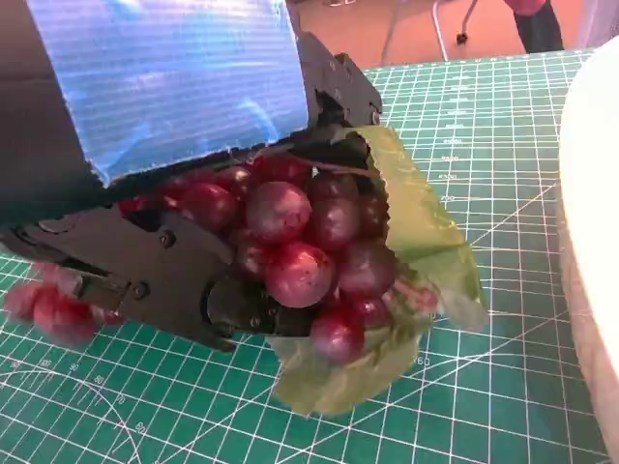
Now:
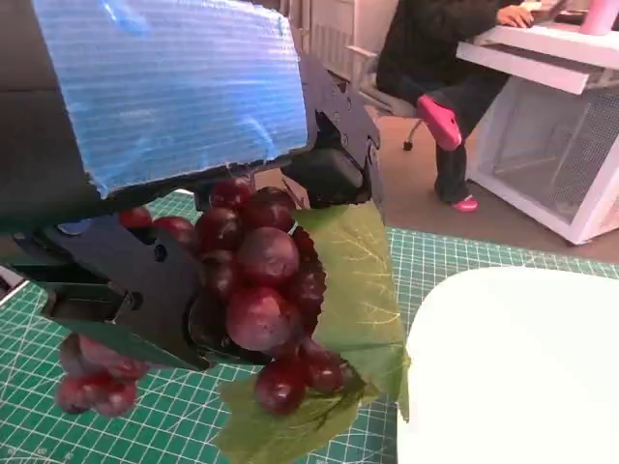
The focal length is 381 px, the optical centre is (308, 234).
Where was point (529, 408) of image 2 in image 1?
out of view
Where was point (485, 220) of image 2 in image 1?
hidden
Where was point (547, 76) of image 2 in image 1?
out of view
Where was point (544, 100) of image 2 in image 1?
out of view
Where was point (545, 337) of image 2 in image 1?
out of view
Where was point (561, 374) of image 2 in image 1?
out of view
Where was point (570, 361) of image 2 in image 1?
out of view
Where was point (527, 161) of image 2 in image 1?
out of view
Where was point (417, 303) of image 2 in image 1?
[547, 133]
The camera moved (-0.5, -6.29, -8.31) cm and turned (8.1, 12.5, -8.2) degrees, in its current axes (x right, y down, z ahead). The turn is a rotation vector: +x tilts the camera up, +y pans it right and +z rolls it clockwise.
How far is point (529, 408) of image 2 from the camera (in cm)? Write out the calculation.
In image 1: out of view, so can't triangulate
Depth by eye ≈ 22.8 cm
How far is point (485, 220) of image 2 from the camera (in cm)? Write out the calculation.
In image 1: hidden, so can't triangulate
Depth by eye ≈ 177.6 cm
